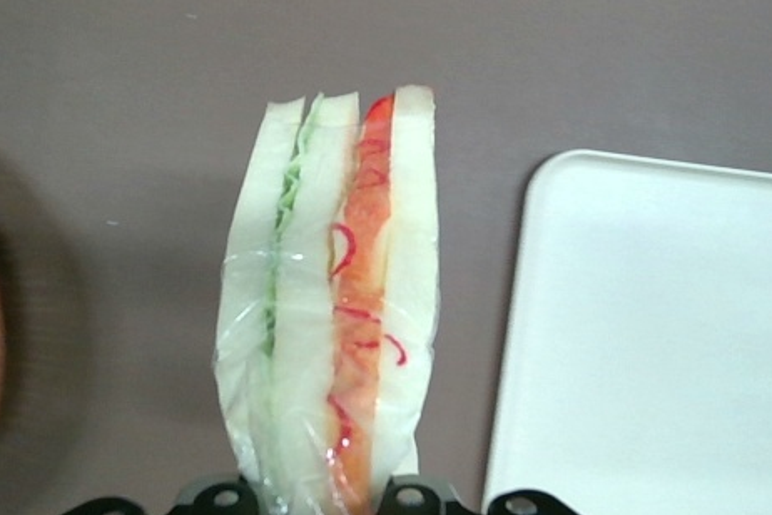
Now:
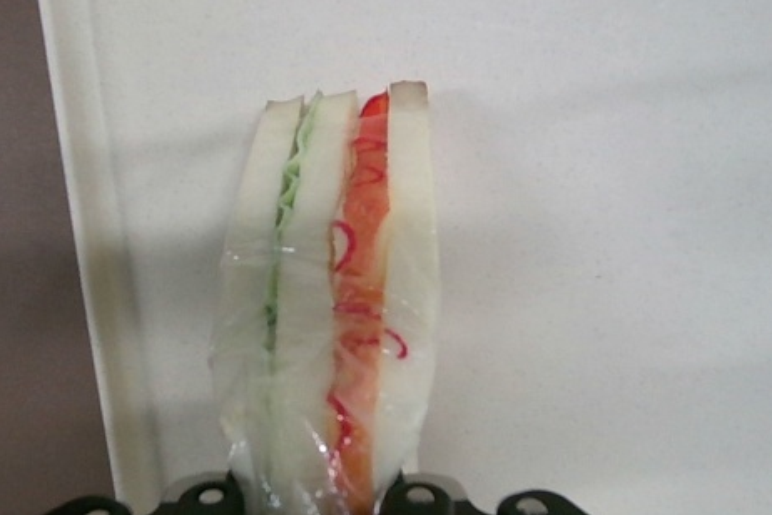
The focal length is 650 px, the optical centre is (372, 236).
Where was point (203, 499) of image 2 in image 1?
on the gripper
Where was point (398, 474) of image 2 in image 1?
on the gripper
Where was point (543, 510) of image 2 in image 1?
on the gripper
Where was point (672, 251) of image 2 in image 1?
out of view
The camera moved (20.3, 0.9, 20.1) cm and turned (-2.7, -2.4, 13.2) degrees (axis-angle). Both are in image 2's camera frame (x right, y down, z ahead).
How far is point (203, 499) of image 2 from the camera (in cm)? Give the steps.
Match in image 1: it moves with the camera, so can't triangulate
Depth ≈ 11.7 cm
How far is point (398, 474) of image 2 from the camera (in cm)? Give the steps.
Match in image 1: it moves with the camera, so can't triangulate
Depth ≈ 12.7 cm
